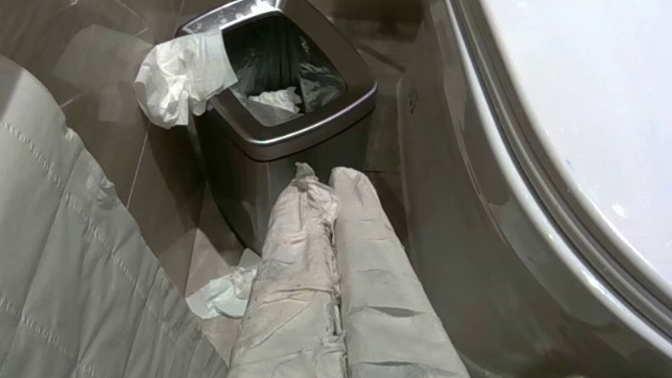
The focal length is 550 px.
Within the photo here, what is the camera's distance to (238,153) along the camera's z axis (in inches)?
23.61

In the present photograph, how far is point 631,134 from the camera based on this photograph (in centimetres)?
38.9

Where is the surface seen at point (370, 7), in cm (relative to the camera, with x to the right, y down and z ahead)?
(6.3, -35.6, 111.8)

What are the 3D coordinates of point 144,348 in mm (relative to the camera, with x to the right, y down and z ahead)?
(-109, 91, 297)

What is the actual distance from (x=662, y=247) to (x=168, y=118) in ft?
1.50

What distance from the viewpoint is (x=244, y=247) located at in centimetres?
82.8

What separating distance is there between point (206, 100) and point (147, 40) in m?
0.09

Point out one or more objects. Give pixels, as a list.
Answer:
- square steel bin (279, 112)

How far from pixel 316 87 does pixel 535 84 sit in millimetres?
348

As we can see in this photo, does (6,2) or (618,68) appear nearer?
(6,2)

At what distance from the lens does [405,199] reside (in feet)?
2.93

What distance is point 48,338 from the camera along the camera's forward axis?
197 mm

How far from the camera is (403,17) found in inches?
44.56

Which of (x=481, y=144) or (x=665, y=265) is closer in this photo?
(x=665, y=265)

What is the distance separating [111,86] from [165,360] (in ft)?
0.90

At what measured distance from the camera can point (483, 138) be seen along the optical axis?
1.457ft

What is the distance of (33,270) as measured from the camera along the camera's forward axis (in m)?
0.18

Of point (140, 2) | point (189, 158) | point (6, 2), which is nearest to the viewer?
point (6, 2)
